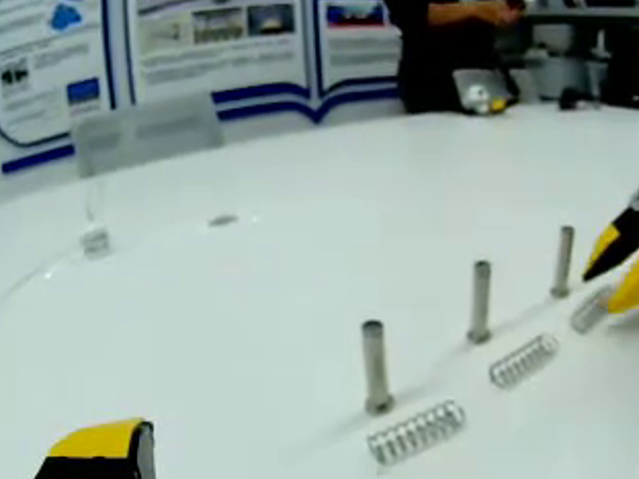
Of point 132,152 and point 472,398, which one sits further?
point 132,152

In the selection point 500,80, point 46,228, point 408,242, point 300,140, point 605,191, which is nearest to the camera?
point 408,242

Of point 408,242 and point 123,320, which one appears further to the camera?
point 408,242

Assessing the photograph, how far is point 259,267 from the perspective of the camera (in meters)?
0.429

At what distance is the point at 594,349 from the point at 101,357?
0.365m

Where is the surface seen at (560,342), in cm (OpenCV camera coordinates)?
(16.2, 7.3, 25.9)

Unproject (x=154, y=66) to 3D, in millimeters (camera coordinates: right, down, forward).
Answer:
(-847, -835, 1935)

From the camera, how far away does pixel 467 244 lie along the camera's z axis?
0.420m

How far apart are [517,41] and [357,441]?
3.112 metres

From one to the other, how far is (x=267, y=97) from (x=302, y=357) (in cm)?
213.1

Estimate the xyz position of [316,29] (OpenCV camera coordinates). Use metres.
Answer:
(-0.048, -1.145, 2.193)

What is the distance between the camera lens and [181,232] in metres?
0.543

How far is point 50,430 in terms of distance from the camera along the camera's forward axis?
0.760ft

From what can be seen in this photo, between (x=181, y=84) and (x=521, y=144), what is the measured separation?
5.734 ft

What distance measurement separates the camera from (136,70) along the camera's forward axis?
1.903 m

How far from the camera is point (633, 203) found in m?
0.269

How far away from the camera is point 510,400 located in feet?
0.728

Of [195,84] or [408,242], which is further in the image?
[195,84]

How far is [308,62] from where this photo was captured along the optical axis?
224.6 centimetres

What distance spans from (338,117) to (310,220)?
203.0 cm

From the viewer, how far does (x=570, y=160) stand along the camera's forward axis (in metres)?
0.673

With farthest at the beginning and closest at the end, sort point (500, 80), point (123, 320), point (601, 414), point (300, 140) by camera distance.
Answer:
1. point (500, 80)
2. point (300, 140)
3. point (123, 320)
4. point (601, 414)

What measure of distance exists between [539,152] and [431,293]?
0.555 metres
